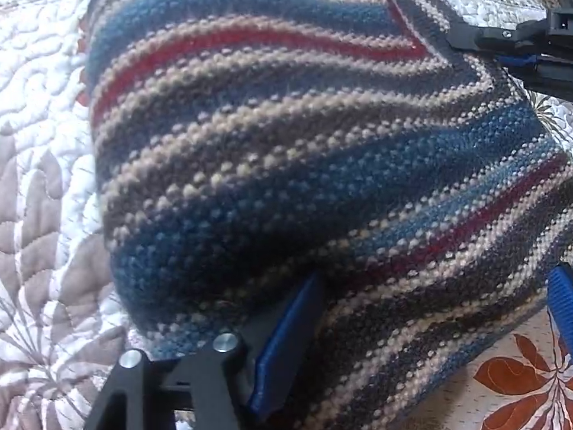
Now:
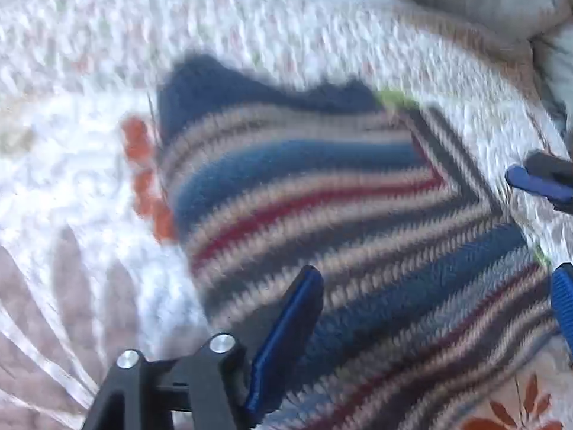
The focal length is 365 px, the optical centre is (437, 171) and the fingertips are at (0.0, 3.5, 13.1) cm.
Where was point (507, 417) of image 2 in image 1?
[538, 358]
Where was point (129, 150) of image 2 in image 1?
[81, 44]
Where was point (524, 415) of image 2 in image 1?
[559, 356]
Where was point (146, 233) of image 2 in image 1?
[85, 122]
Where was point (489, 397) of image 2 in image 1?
[514, 330]
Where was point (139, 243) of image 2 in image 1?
[75, 133]
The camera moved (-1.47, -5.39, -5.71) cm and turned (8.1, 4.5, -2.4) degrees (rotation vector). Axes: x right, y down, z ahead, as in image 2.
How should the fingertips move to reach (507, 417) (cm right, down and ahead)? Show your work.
In image 1: (538, 358)
Lens distortion: too large to triangulate
Depth ≈ 26.7 cm
Right of the camera ≈ 6.2 cm
Down from the camera ≈ 21.8 cm
From the fingertips = (right, down, depth) - fingertips = (6.2, 21.8, 26.7) - (0.0, 3.5, 13.1) = (6.2, 18.3, 13.6) cm
Between the fingers? no
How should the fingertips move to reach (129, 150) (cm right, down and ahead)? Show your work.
In image 1: (81, 44)
Lens distortion: too large to triangulate
Depth ≈ 17.9 cm
Right of the camera ≈ -20.6 cm
Down from the camera ≈ -1.4 cm
From the fingertips = (right, down, depth) - fingertips = (-20.6, -1.4, 17.9) - (0.0, 3.5, 13.1) = (-20.6, -4.9, 4.8) cm
Between the fingers? no
